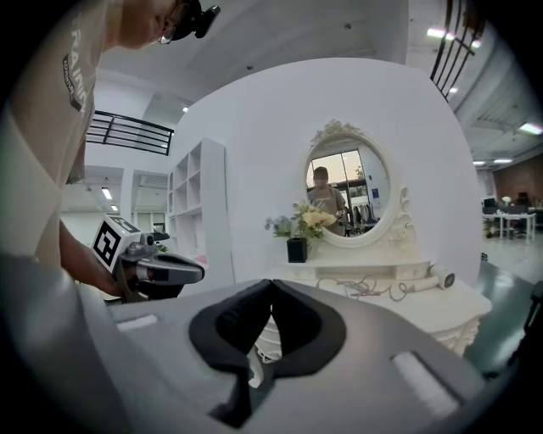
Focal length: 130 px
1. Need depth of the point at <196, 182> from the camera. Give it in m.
1.171
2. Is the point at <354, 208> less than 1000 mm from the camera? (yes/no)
Yes
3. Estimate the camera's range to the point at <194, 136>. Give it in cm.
164.7
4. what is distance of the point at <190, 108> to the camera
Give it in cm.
196.5
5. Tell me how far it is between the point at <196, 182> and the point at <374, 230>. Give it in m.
1.491
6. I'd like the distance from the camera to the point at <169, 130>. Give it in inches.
97.5
